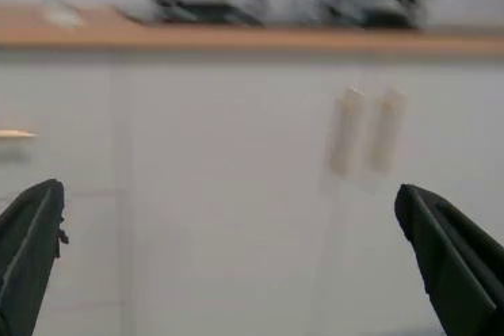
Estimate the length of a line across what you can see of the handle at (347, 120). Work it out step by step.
True size ≈ 17.6 cm
Edges: (336, 175), (354, 88)
Size in pixels = √((354 − 336)² + (175 − 88)²) = 89 px
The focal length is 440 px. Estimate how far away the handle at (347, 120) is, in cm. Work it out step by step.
Distance from the camera = focal length × true size / size in pixels = 440 × 17.6 / 89 = 87.0 cm
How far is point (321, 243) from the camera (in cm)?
98.2
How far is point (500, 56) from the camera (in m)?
0.855
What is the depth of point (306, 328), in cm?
112.7
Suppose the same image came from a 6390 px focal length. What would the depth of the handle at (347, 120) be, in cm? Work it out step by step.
Distance from the camera = focal length × true size / size in pixels = 6390 × 17.6 / 89 = 1263.6 cm
